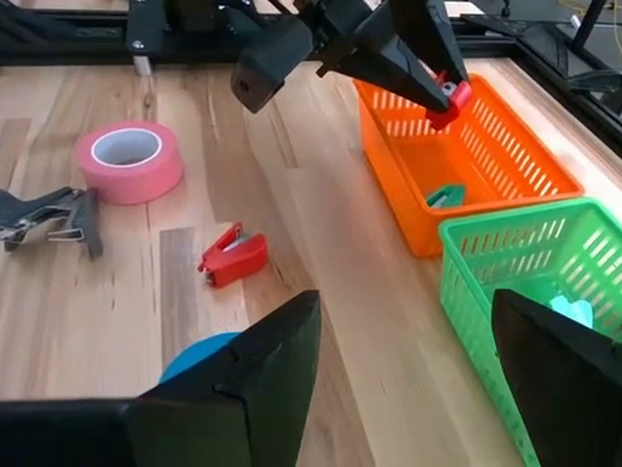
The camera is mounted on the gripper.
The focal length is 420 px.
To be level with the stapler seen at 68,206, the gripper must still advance 5.5 in.
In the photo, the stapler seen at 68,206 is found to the left of the gripper.
